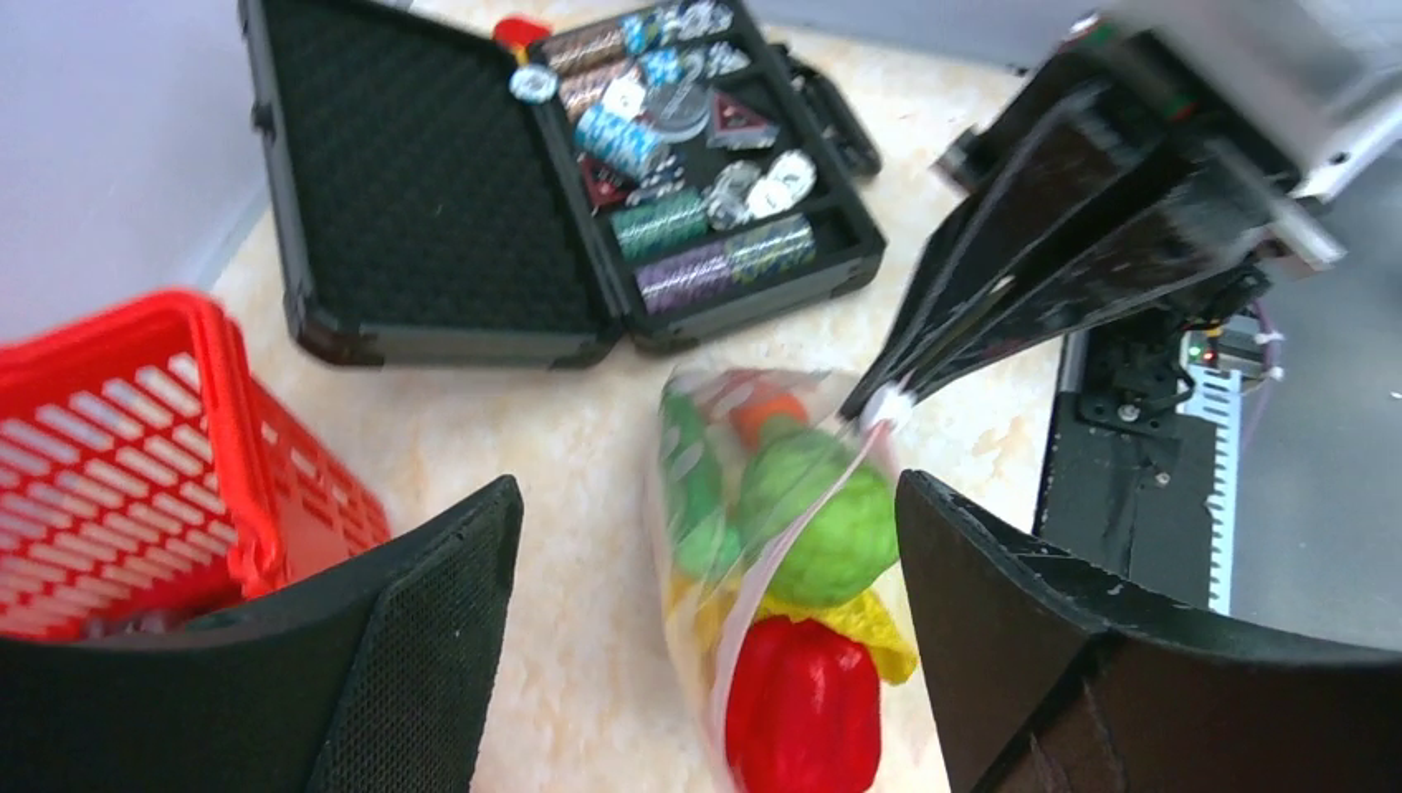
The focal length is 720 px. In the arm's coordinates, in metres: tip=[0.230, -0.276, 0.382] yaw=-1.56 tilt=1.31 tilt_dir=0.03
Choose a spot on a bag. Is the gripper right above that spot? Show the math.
Bag: pixel (743, 508)
Spot straight below the gripper: (733, 586)
Offset right in the image ≈ 0.004 m
Offset up in the image ≈ 0.031 m
Image right, in the arm's axes = (cos(yaw), sin(yaw)) = (cos(-1.56), sin(-1.56)) = (0.011, -1.000)
Image up, in the arm's axes = (-sin(yaw), cos(yaw)) = (1.000, 0.011)
Move = offset right × image right + offset up × image up = 0.004 × (0.011, -1.000) + 0.031 × (1.000, 0.011) = (0.031, -0.004) m
New position = tip + move = (0.230, -0.276) + (0.031, -0.004) = (0.261, -0.280) m
Length of the move = √(0.031² + (-0.004)²) = 0.031 m
Lined up (within 0.02 m)? 0.031 ≥ 0.02, so no
